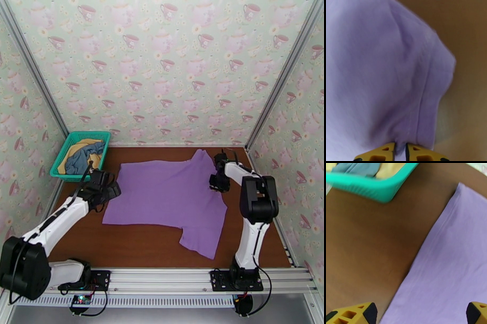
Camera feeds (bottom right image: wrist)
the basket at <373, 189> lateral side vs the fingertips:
left
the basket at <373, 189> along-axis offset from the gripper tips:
7.7 centimetres
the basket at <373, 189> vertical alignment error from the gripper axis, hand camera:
9.6 centimetres up
